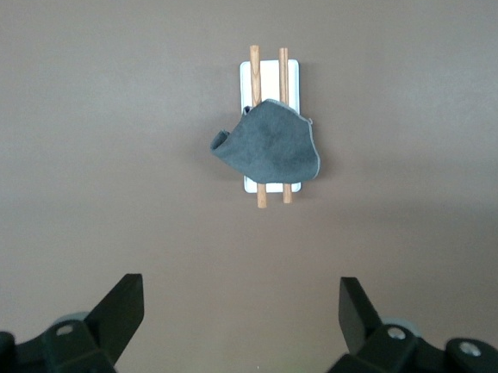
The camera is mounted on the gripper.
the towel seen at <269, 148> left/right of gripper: right
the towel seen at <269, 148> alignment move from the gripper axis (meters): 0.019 right / 0.064 up
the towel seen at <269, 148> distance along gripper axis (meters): 0.342
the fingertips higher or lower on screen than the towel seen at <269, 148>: lower
